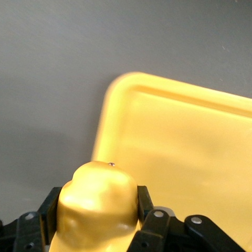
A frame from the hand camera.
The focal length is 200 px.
1. The spot at (2, 48) — depth? Reply in plain English.
Estimated at 25 cm.
2. Depth check: which is nearer the camera, the lumpy yellow-tan potato @ (98, 202) or the spot at (181, 197)? Reply in plain English.
The lumpy yellow-tan potato @ (98, 202) is closest.
3. The spot at (241, 237) is less than 20 cm from camera, true? Reply YES or NO.
NO
4. Depth estimate for the spot at (175, 158), please. Reply in plain English.
Roughly 29 cm.
5. The spot at (230, 65) is how far from the camera? Reply in plain English.
Depth: 26 cm.
6. what is distance of the spot at (236, 43) to the camera
Reply in plain English.
I'd say 26 cm.
7. What distance is the spot at (121, 103) from the camera at? Reply in plain English.
Roughly 25 cm from the viewpoint.
8. Now find how far the lumpy yellow-tan potato @ (98, 202) is from the spot at (181, 197). Reply in plain English.
That's roughly 21 cm.
